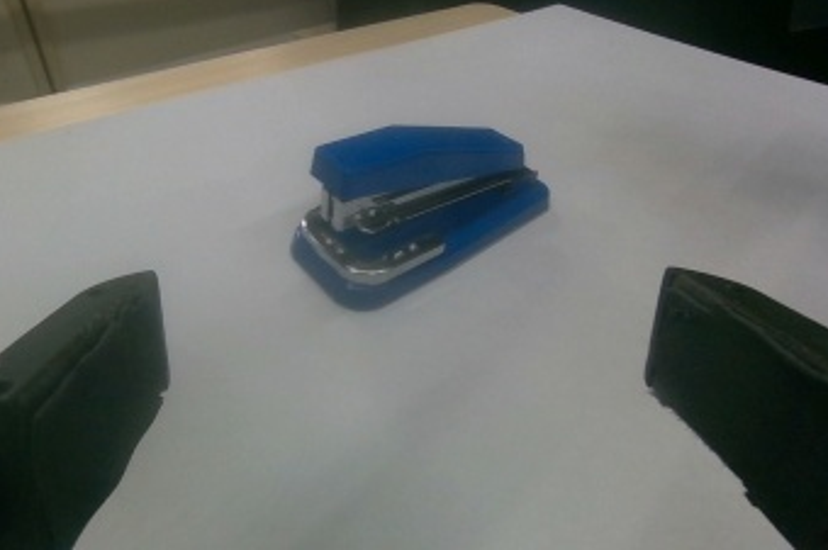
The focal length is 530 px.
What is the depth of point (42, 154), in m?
0.29
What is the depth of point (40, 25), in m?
1.22
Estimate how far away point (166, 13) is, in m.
1.39
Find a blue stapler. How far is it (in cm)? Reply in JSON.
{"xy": [429, 188], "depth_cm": 23.7}
